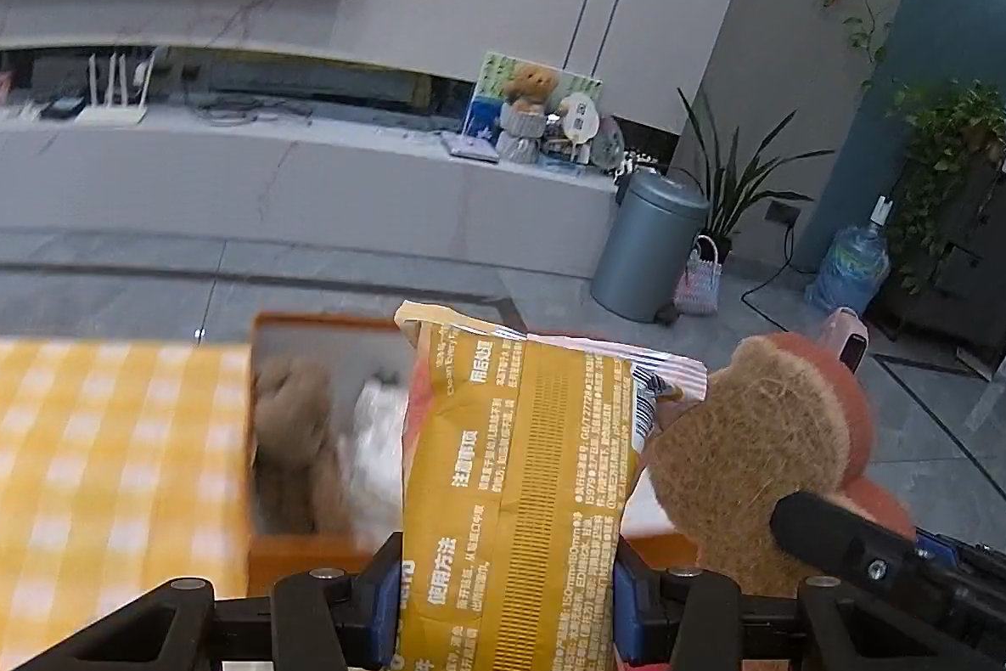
[request] Camera distance of the brown plush toy? Roughly is fine. Spell it out.
[reply] fourteen inches
[request] ok so the orange box and the grey bin, which one is further away from the camera in this shot
[reply] the grey bin
[request] Depth of the yellow checked tablecloth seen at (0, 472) from the viewer? Roughly is fine. Spell it out.
[reply] fourteen inches
[request] Need depth of the soft yellow packet from the camera. Roughly is fine. Spell it out.
[reply] five inches
[request] is the grey bin thinner than 20 inches across
Answer yes or no.
[reply] yes
